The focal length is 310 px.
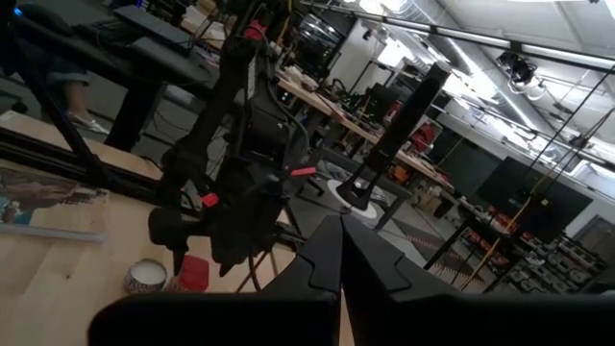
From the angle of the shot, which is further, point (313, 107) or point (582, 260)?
point (582, 260)

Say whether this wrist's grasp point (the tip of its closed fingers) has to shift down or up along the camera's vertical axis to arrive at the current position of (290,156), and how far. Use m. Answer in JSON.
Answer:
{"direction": "up", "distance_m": 0.045}

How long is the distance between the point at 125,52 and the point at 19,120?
1.400ft

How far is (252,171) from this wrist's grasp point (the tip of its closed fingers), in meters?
0.301

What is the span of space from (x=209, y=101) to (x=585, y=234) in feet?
18.675

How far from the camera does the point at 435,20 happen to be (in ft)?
16.089

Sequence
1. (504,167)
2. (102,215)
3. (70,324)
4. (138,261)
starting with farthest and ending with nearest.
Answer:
(504,167), (102,215), (138,261), (70,324)

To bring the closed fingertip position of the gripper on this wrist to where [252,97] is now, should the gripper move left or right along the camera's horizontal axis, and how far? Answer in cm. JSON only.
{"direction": "left", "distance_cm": 9.4}

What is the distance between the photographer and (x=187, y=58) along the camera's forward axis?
1.170 metres

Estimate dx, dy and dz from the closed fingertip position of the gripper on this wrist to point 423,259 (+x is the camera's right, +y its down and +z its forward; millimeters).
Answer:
(1287, 967, 3475)

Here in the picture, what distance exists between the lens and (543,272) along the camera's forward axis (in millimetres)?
4391

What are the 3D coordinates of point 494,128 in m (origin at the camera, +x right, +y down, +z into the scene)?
(3.048, -0.765, 5.144)

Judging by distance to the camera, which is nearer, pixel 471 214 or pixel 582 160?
pixel 471 214

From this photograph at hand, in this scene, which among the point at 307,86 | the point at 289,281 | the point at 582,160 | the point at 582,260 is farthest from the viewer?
the point at 582,160

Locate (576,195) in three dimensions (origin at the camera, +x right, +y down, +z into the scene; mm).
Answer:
(1837, 146, 2137)

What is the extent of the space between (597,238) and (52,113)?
5.918m

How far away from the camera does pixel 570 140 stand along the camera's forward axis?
438.0 centimetres

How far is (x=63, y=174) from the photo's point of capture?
2.083 feet

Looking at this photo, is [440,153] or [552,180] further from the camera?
[440,153]

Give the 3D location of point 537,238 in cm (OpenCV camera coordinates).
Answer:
(166.0, 47.1, 226.1)

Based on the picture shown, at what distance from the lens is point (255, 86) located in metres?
0.466

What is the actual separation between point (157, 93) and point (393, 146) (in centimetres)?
138.0

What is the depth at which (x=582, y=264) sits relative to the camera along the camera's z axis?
163.05 inches

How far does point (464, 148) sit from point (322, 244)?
218.82 inches

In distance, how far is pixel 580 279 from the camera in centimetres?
407.0

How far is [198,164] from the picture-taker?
0.678 m

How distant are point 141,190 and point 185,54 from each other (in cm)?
68.4
